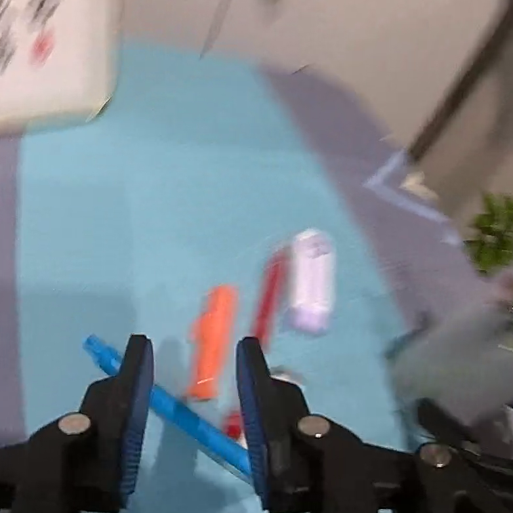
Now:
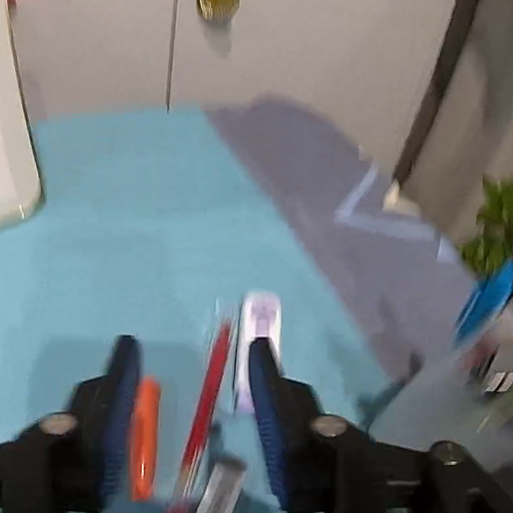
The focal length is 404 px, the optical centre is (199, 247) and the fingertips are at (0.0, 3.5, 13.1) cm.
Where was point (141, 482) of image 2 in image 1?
[204, 381]
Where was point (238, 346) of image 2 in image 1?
[290, 271]
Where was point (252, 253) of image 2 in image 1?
[297, 196]
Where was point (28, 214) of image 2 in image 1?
[92, 117]
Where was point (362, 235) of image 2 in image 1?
[387, 204]
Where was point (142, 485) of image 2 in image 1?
[206, 384]
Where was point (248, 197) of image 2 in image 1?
[295, 149]
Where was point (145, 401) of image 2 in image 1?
[209, 305]
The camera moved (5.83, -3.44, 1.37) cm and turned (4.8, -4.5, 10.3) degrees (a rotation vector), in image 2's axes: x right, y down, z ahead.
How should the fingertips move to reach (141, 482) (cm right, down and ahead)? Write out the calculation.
In image 1: (204, 381)
Lens distortion: too large to triangulate
Depth by eye ≈ 16.7 cm
Right of the camera ≈ -2.8 cm
Down from the camera ≈ 11.2 cm
From the fingertips = (right, down, depth) - fingertips = (-2.8, 11.2, 16.7) - (0.0, 3.5, 13.1) = (-2.8, 7.7, 3.6) cm
Would closing now pinch that exact spot? no
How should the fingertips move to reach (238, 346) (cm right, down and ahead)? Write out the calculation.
In image 1: (290, 271)
Lens distortion: small
Without the rotation = (290, 271) rotated by (-4.8, 4.5, -10.3) degrees = (331, 286)
Disparity in x = 331 - 238 = 93 px
Pixels from centre = 331 - 199 = 132 px
Depth = (focal length * move right - pixels from centre * move ahead) / disparity = (404 * 5.83 - 132 * 1.37) / 93 = (2355.32 - 180.84) / 93 = 2174.48 / 93 = 23.4 cm
Right of the camera = (x - centre x) * depth / focal length = (238 - 199) * 23.4 / 404 = 2.3 cm
Down from the camera = (y - centre y) * depth / focal length = (346 - 247) * 23.4 / 404 = 5.7 cm
From the fingertips = (right, down, depth) - fingertips = (2.3, 5.7, 23.4) - (0.0, 3.5, 13.1) = (2.3, 2.2, 10.3) cm
Would closing now pinch that exact spot? no
